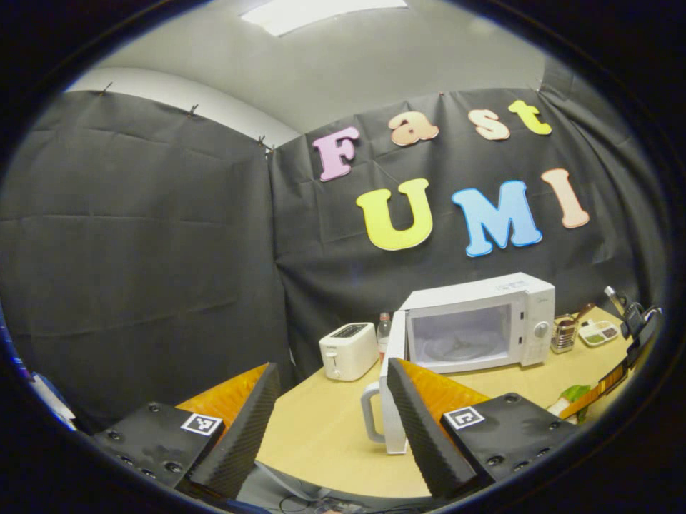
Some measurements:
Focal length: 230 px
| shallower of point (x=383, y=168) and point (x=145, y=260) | point (x=145, y=260) |
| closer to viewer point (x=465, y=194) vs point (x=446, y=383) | point (x=446, y=383) |
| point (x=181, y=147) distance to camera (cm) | 80 |
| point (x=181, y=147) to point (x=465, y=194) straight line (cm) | 136 |
